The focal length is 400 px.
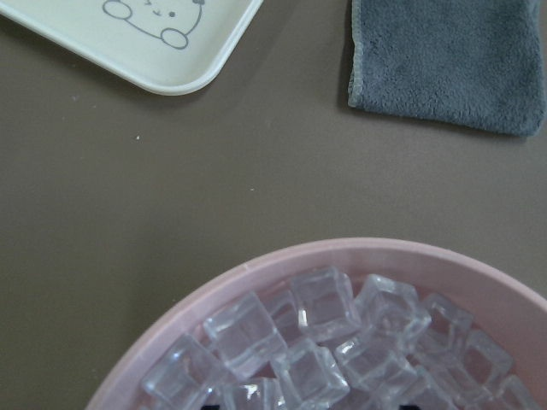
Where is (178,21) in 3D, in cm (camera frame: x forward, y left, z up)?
(25.3, 6.2, 11.7)

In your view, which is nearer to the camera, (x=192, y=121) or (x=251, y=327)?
(x=251, y=327)

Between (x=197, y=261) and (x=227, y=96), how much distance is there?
0.104m

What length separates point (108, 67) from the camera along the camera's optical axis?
0.234 m

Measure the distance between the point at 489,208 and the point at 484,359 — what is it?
0.375 ft

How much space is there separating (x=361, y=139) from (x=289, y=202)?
6.1 cm

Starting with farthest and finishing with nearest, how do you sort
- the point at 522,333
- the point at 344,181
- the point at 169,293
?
the point at 344,181 > the point at 169,293 > the point at 522,333

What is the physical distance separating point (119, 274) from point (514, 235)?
9.28 inches

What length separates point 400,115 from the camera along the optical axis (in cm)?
24.7

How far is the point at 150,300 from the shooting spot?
0.719 ft

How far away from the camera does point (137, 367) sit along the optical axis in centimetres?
12.8

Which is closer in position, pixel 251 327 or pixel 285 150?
pixel 251 327

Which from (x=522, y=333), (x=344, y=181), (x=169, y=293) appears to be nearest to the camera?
(x=522, y=333)

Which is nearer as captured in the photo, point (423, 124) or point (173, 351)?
point (173, 351)

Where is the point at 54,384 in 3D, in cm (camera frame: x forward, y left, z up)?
(20.7, 11.6, -9.5)

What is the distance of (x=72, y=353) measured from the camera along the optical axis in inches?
8.30

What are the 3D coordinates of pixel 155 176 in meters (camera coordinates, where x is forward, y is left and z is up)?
(0.234, 0.071, 0.016)

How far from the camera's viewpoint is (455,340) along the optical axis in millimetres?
159

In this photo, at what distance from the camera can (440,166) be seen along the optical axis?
24.7cm

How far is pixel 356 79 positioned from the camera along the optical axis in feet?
0.783

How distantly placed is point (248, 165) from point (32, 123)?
130 millimetres

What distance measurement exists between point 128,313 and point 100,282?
0.023 m

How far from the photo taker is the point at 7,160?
230 millimetres
